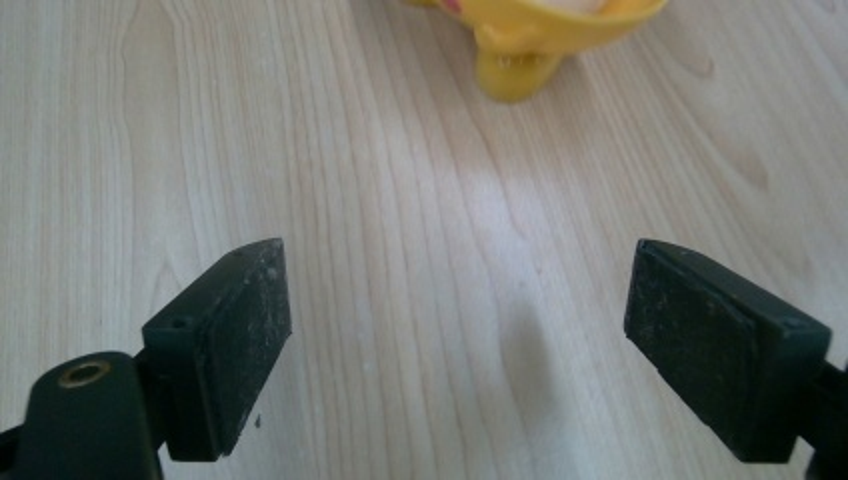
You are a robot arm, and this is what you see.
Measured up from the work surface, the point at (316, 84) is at 0.0 cm.
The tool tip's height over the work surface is 4.3 cm.
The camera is 15.3 cm above the work surface.
